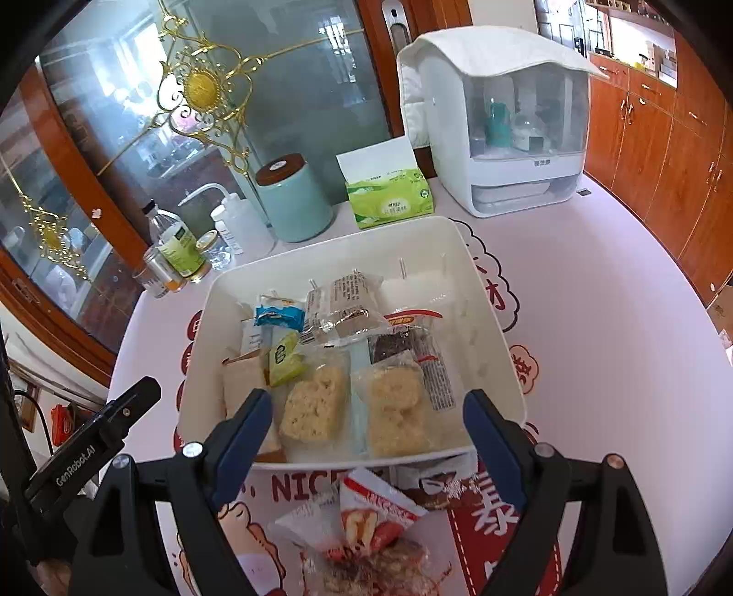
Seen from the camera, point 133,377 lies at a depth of 399 mm.
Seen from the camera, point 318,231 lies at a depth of 460 mm.
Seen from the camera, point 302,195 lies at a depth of 405 mm.
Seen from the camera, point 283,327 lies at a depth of 359 mm.
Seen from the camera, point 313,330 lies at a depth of 283 mm.
